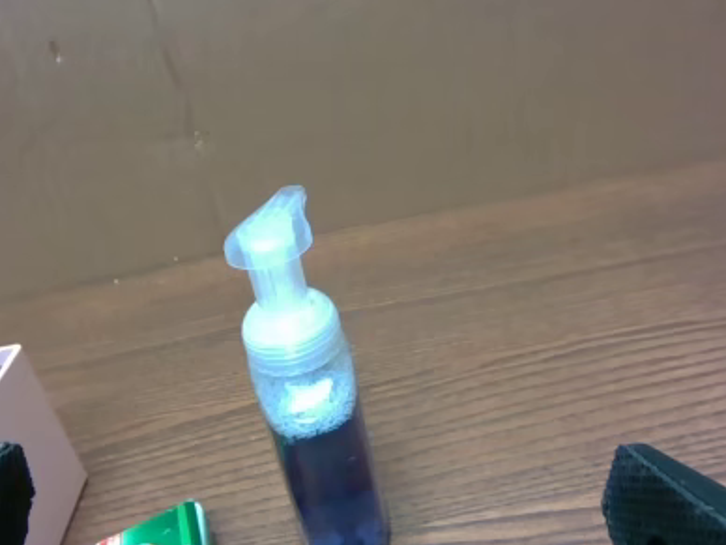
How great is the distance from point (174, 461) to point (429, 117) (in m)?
0.38

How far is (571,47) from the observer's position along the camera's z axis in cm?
55.9

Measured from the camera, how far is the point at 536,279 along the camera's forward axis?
48.7 centimetres

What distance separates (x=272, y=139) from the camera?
57.3 centimetres

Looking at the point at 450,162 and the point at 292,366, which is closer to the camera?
the point at 292,366

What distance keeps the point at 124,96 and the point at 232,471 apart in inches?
14.35

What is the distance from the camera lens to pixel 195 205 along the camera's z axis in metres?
0.60

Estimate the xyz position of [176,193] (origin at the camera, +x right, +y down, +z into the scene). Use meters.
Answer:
(-0.187, -0.079, 0.591)

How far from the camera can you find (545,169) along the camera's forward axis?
61.3cm

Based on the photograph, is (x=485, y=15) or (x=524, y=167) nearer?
(x=485, y=15)

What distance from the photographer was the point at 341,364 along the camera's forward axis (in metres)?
0.24

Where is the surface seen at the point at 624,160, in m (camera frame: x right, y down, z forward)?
(0.254, -0.111, 0.616)

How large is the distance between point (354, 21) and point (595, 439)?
15.23 inches

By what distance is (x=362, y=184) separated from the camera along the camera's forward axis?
1.978 ft

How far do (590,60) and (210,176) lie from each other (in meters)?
0.37

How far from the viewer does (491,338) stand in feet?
1.42

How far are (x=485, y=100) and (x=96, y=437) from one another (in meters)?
0.44

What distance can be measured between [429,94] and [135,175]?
29.3cm

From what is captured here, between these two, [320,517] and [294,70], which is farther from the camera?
[294,70]

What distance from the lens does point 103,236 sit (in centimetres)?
60.6

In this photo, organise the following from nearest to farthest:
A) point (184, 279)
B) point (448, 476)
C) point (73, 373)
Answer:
point (448, 476), point (73, 373), point (184, 279)

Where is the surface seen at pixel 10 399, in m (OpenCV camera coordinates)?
(-0.185, 0.067, 0.303)

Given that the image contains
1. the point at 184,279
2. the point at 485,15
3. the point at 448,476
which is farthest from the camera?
the point at 184,279
